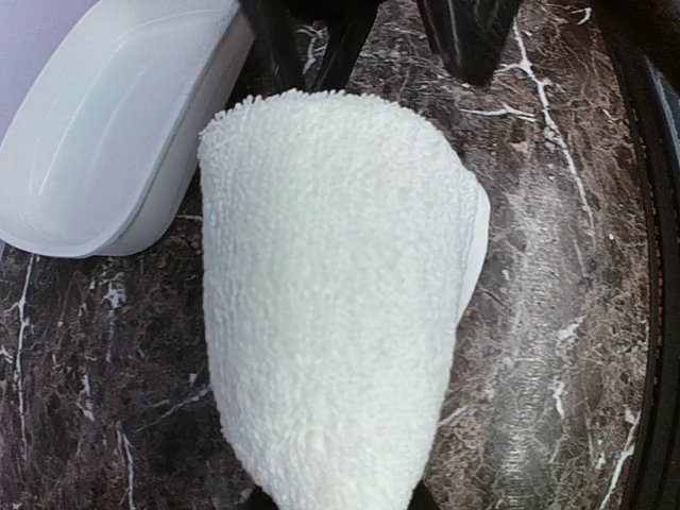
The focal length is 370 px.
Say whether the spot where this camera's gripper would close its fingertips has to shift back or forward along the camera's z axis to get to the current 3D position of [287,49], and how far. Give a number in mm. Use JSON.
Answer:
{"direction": "forward", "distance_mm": 23}

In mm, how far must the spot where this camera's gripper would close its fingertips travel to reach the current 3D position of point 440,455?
165

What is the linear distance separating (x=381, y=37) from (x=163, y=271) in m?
0.310

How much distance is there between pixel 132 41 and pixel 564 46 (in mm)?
544

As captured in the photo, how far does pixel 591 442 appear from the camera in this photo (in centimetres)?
19.8

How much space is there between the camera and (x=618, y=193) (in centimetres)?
24.3

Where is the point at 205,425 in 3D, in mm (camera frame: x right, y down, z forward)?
(-96, 130, 249)

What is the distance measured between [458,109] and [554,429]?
26.9 cm

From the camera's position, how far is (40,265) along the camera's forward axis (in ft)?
1.056

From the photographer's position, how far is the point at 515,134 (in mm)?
274

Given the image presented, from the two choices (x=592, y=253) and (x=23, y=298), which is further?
(x=23, y=298)

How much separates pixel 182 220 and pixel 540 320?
0.985ft

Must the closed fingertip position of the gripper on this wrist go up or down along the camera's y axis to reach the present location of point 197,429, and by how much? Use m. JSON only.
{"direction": "down", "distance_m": 0.080}

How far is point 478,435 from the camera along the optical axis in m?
0.217

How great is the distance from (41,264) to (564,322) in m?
0.508

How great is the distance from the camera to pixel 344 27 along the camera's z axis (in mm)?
134

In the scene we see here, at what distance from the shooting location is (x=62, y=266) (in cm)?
31.5

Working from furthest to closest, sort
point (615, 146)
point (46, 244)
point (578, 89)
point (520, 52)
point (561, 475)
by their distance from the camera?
point (520, 52), point (578, 89), point (615, 146), point (46, 244), point (561, 475)

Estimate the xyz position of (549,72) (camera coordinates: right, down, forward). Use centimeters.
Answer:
(21.8, -18.3, 28.6)

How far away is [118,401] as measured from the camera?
10.42 inches

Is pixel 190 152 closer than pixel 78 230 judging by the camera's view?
Yes

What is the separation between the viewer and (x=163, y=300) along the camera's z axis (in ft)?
0.930

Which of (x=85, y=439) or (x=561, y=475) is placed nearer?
(x=561, y=475)

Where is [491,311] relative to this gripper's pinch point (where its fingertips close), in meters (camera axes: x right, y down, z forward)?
(0.111, -0.015, 0.147)

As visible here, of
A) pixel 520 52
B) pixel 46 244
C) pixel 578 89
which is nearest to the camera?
pixel 46 244

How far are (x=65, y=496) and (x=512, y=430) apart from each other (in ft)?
1.366

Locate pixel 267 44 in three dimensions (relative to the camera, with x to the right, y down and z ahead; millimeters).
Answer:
(-23, -77, 115)
